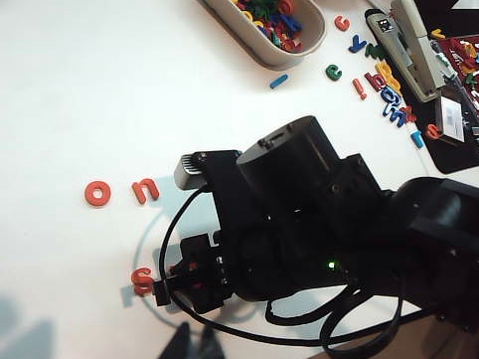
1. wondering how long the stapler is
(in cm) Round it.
around 15 cm
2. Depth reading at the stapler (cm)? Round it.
around 70 cm
